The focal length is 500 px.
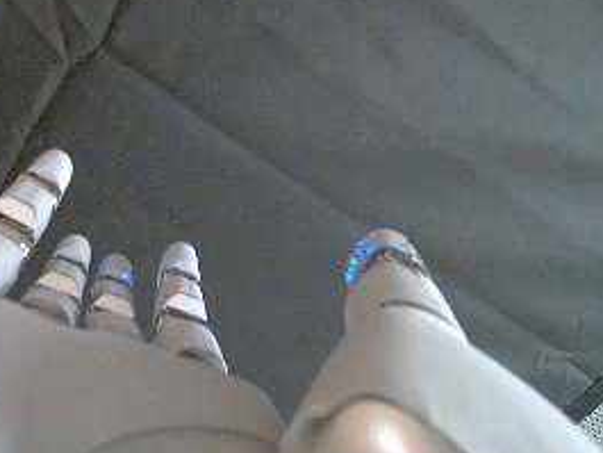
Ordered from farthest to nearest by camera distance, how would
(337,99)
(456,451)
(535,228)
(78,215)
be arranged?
(535,228)
(337,99)
(78,215)
(456,451)

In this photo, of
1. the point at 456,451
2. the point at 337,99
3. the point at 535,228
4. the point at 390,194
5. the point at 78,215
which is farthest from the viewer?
the point at 535,228

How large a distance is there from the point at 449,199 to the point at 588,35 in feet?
0.610

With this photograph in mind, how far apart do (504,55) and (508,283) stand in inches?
9.66

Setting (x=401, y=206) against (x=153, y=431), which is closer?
(x=153, y=431)

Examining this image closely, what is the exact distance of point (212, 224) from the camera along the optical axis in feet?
1.746

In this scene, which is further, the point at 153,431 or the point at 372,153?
the point at 372,153

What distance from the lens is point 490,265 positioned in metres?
0.660

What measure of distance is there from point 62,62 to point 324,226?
31.3cm

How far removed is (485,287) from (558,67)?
0.230 m

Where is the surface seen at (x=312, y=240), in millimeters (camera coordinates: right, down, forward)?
(7, 13, 576)

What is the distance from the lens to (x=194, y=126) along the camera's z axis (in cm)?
48.8

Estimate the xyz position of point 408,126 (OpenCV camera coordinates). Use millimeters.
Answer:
(99, -94, 561)

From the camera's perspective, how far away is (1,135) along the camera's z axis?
0.425 meters

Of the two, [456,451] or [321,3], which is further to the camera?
[321,3]

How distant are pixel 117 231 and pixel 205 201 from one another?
0.098 meters

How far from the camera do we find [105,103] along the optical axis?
451 mm

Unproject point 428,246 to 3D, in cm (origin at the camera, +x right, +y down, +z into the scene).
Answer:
(13.0, 2.0, 62.5)

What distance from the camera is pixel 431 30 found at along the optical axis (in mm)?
530

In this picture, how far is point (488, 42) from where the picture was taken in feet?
1.815

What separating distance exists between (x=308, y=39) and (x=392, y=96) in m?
0.103

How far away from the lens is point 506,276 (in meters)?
0.673

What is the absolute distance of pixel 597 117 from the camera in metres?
0.624
